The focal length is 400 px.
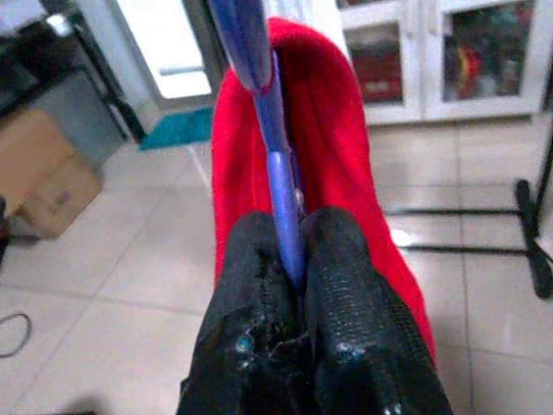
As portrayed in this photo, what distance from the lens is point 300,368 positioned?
6.2 cm

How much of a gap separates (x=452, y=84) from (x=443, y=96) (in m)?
0.045

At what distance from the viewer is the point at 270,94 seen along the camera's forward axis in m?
0.070

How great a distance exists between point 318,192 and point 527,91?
50.86 inches

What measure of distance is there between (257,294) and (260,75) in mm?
36

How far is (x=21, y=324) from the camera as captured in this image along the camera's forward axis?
3.926 ft

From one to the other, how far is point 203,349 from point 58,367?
117.2cm

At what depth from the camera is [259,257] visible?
0.238 feet

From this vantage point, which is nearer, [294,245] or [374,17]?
[294,245]

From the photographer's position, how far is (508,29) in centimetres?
108.2

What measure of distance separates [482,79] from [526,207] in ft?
1.404

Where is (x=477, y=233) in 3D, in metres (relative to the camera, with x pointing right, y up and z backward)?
(0.498, -0.065, -0.983)

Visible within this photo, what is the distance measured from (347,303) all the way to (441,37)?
4.161 ft

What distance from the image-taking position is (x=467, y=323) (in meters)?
0.847

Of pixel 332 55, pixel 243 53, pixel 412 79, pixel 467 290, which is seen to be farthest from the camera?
pixel 412 79

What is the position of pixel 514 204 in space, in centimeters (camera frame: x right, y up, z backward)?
(61.4, 0.8, -102.0)

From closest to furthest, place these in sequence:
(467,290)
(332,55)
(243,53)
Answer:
(243,53) → (332,55) → (467,290)

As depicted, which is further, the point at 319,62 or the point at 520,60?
the point at 520,60

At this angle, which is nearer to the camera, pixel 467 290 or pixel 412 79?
pixel 467 290

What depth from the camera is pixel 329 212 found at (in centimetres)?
8.7

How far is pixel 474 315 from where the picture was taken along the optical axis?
33.61 inches

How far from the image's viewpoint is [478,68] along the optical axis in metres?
1.169

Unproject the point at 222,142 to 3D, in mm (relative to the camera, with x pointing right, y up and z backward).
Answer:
(-16, 19, -119)
